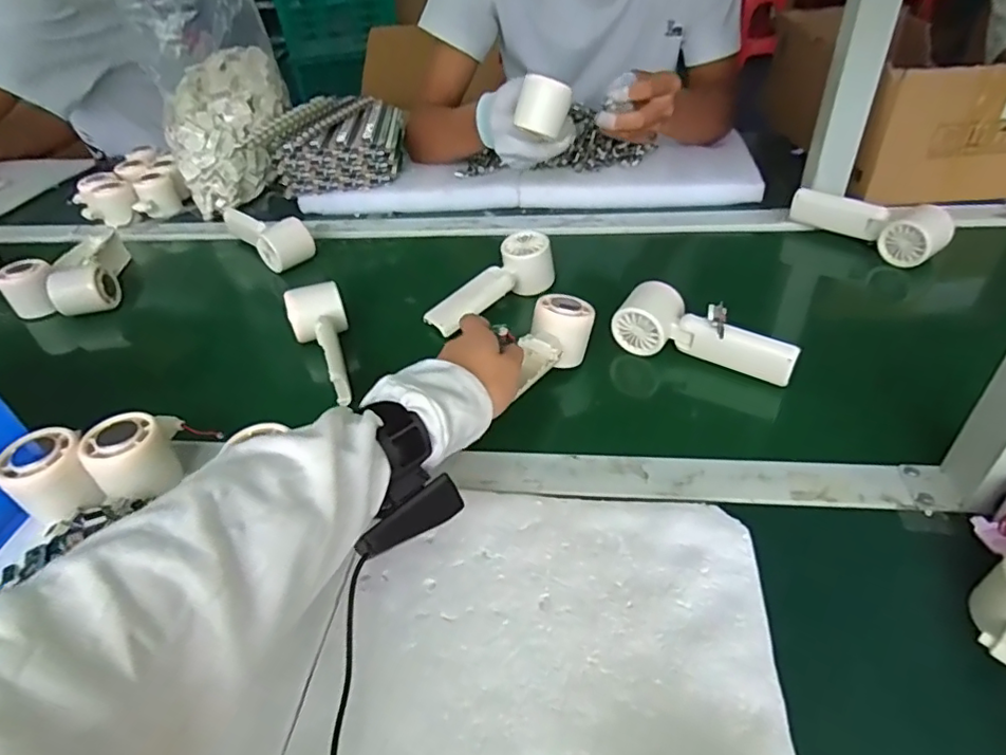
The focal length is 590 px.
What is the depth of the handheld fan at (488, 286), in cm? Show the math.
Edge pixels: (444, 337), (549, 239)
Real span ~ 16.1 cm
Span in the image = sqrt((549 - 444)**2 + (337 - 239)**2) = 144 px
Depth = focal length * real span / span in the image = 590 * 16.1 / 144 = 66.0 cm
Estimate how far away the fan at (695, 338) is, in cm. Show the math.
Edge pixels: (619, 307), (792, 373)
Real span ~ 17.4 cm
Span in the image = sqrt((792 - 619)**2 + (373 - 307)**2) = 185 px
Depth = focal length * real span / span in the image = 590 * 17.4 / 185 = 55.5 cm
